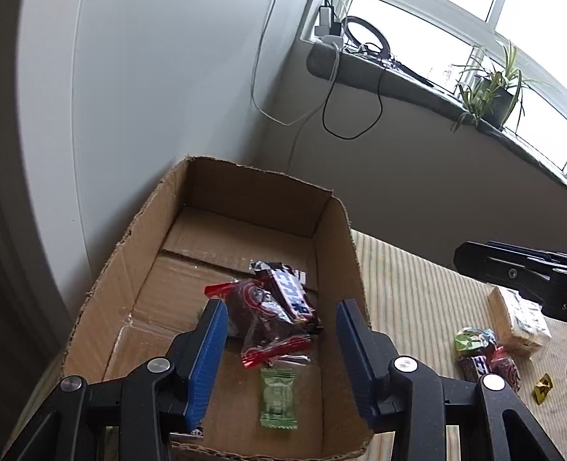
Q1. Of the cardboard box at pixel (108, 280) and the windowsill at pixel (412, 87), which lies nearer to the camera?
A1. The cardboard box

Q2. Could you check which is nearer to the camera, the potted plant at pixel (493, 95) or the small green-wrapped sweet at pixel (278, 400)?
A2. The small green-wrapped sweet

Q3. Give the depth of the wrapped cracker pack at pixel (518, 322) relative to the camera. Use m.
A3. 0.290 m

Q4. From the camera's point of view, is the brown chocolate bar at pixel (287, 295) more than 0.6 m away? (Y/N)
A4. N

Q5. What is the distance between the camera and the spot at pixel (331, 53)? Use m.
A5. 0.599 m

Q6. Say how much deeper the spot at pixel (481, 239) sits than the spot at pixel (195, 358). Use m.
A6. 0.679 m

